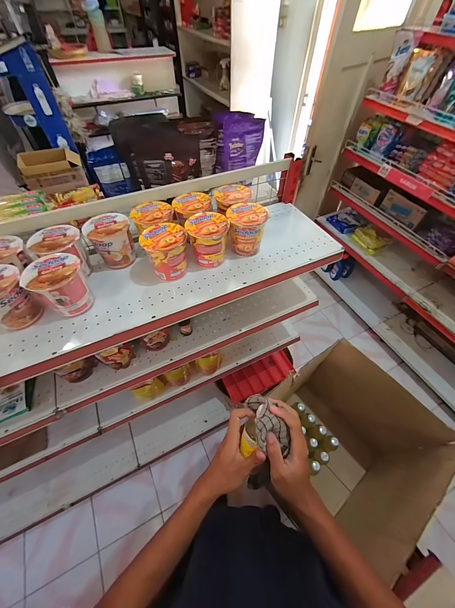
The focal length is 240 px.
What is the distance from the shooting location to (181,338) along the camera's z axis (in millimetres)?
790

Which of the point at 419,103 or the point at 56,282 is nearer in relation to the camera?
the point at 56,282

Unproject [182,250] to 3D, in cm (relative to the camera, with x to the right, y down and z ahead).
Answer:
(-10.7, -12.7, 56.8)

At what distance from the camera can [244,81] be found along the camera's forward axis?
1.99 metres

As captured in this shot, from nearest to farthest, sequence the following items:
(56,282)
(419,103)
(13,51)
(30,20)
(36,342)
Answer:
(56,282)
(36,342)
(419,103)
(13,51)
(30,20)

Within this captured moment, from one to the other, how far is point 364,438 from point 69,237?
3.821 feet

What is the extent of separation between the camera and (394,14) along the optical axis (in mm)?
1269

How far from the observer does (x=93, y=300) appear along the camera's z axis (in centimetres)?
57.5

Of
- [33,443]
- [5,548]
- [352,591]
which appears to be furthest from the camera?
[5,548]

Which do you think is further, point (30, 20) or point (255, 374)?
point (30, 20)

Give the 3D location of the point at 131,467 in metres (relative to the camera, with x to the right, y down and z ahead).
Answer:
(-0.458, 0.778, 1.146)

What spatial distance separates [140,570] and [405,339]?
1.88m

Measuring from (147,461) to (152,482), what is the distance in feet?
0.55

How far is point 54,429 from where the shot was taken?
0.88m

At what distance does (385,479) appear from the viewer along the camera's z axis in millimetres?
715

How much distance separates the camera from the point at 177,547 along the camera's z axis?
360 mm

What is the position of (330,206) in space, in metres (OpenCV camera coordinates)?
(0.940, -0.892, 2.196)

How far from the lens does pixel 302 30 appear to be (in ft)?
5.92

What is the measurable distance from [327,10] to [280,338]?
2.26m

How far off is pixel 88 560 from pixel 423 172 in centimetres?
241.5

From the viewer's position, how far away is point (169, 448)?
1.19m

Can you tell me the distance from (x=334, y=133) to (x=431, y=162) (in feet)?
1.81

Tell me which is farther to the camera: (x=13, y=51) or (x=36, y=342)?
(x=13, y=51)
